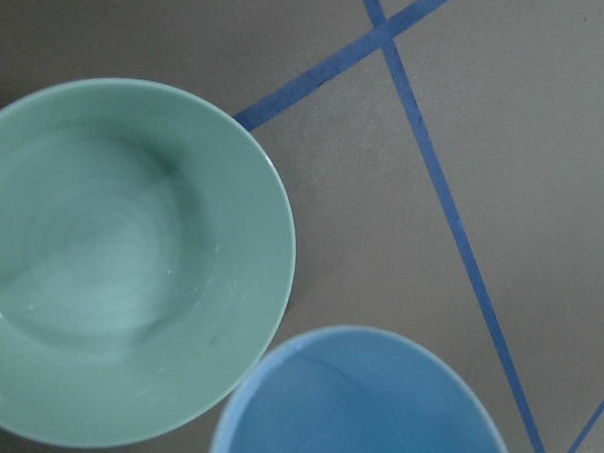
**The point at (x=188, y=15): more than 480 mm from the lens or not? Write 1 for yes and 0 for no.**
0

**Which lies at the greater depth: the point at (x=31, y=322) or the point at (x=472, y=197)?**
point at (x=472, y=197)

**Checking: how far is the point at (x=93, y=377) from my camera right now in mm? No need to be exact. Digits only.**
193

